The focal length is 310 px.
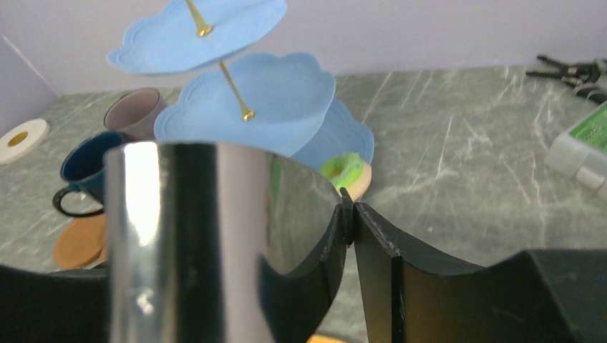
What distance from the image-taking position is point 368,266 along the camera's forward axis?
0.105 metres

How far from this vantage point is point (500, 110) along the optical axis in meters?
0.394

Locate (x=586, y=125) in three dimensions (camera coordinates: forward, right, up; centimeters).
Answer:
(30.3, 27.3, 4.4)

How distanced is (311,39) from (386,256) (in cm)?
47.0

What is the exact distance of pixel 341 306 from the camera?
0.294m

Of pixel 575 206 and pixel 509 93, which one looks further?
pixel 509 93

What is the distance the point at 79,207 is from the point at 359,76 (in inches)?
19.17

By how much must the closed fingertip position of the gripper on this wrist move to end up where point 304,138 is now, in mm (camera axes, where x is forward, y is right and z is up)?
(140, 1, 48)

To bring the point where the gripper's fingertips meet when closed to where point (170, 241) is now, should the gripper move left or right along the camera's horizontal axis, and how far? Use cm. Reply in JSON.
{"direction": "left", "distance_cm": 1.9}

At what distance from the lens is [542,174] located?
327 mm

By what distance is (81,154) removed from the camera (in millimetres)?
427

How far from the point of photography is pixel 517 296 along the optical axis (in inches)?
1.44

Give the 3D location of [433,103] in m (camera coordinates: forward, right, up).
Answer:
(0.429, 0.172, 0.092)

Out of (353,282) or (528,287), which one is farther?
(353,282)

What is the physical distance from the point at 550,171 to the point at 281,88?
1.001ft

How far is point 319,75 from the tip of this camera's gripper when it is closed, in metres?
0.226

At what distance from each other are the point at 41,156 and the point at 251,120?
0.529 m

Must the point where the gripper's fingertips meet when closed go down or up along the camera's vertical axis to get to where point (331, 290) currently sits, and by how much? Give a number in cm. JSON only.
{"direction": "down", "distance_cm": 1.9}

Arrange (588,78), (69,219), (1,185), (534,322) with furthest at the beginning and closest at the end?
(1,185) > (69,219) > (588,78) > (534,322)

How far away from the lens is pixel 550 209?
0.303 meters

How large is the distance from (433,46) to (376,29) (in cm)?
8.6

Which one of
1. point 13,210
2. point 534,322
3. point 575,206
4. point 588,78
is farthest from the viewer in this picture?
point 13,210

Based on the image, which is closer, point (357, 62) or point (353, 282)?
point (353, 282)

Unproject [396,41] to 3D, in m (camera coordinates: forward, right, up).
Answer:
(0.459, 0.130, 0.192)

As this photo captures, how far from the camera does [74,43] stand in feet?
2.049

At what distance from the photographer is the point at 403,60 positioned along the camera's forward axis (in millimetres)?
479

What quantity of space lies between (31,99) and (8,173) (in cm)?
22.9
